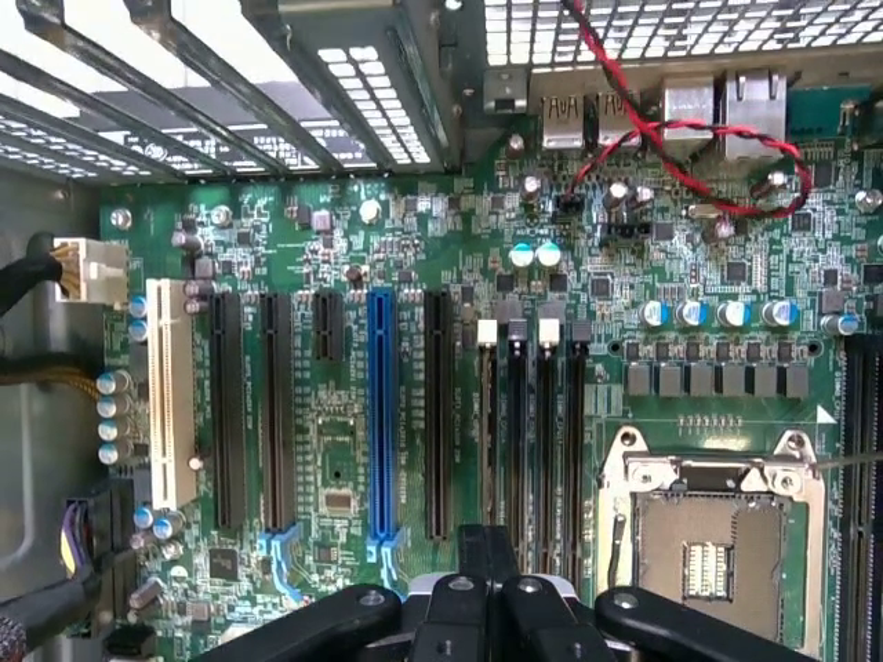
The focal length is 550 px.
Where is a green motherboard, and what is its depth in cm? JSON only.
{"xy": [446, 316], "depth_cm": 19.3}
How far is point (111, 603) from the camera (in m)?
0.21
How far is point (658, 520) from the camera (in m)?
0.19
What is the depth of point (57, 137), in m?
0.16
